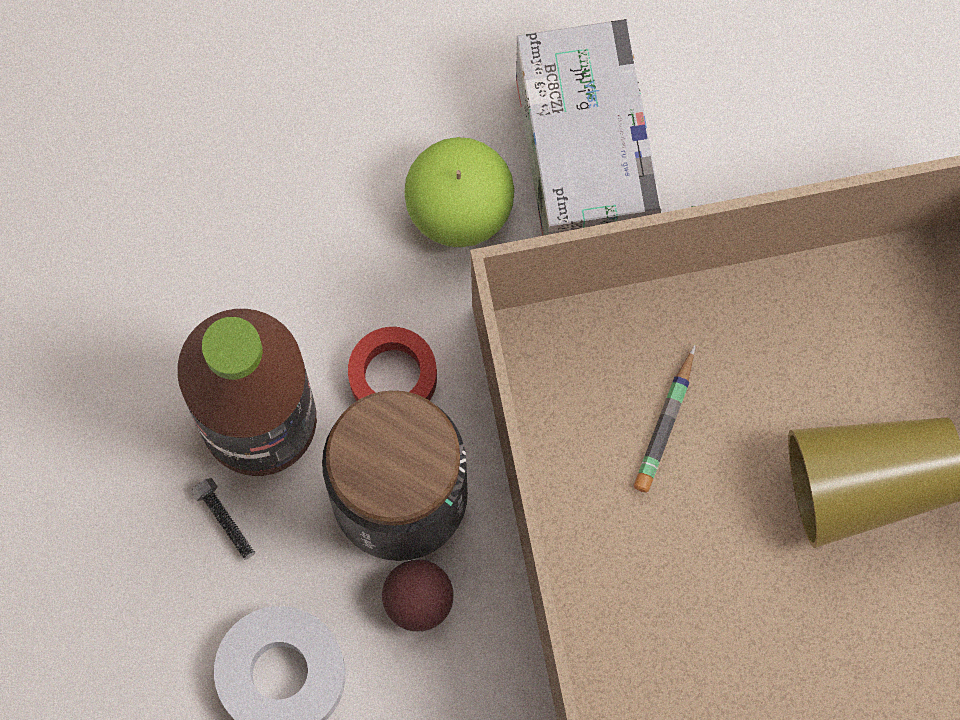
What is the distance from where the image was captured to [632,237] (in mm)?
1569

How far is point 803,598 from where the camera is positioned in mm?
1624

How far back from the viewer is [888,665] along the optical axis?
5.298ft

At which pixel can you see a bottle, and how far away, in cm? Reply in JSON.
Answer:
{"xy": [248, 391], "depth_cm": 150.6}

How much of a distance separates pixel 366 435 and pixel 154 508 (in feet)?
0.555

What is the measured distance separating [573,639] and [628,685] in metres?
0.040

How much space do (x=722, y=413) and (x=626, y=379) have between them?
5.8 centimetres

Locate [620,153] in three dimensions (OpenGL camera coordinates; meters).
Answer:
(0.078, 0.115, -1.609)

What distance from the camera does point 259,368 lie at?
4.927 ft

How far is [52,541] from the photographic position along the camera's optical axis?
1637 millimetres

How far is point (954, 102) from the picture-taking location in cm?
169.5

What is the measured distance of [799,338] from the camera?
1659mm

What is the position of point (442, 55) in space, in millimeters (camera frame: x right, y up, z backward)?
(-22, 179, -1703)

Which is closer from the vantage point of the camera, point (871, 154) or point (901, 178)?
point (901, 178)

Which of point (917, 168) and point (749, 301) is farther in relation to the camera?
point (749, 301)

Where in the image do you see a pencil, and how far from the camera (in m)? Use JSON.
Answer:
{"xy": [664, 426], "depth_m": 1.639}

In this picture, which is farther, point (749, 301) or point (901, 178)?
point (749, 301)

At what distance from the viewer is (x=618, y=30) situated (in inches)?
64.03

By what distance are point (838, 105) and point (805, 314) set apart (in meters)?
0.129
